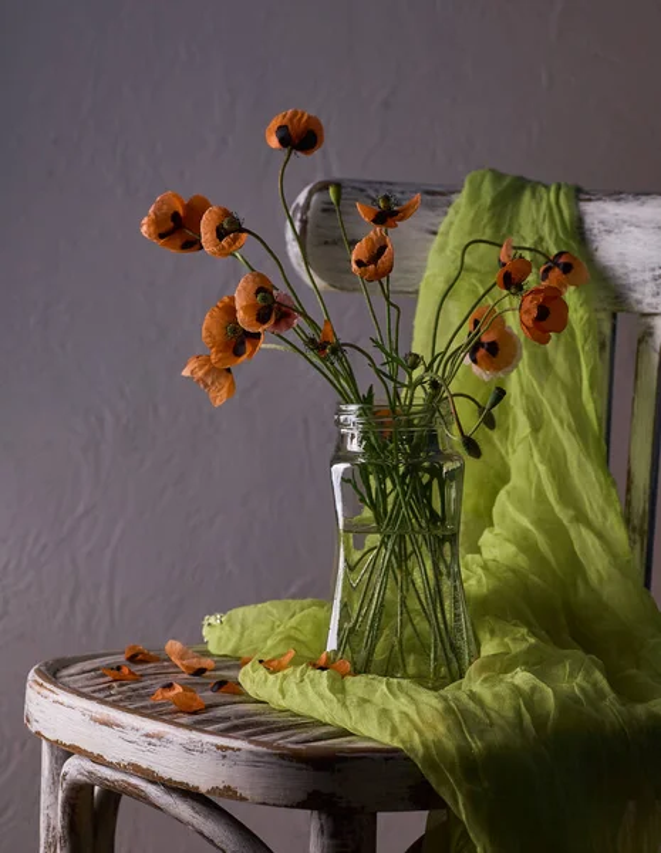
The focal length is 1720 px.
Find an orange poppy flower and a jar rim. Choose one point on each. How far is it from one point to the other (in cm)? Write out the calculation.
Orange poppy flower: at (228, 336), depth ≈ 104.1 cm
Jar rim: at (390, 418), depth ≈ 105.8 cm
Gap in the image plane ≈ 11.1 cm
Depth gap = 105.8 - 104.1 = 1.7 cm
Straight-line distance = sqrt(gap in the image plane^2 + depth gap^2) = sqrt(11.1^2 + 1.7^2) = 11.2 cm
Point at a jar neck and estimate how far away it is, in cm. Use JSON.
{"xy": [394, 428], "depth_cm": 105.6}
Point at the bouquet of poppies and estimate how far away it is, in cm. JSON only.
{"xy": [384, 412], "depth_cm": 106.2}
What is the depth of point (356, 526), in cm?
108.0
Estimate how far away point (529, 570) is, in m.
1.221
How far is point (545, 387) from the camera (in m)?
1.280
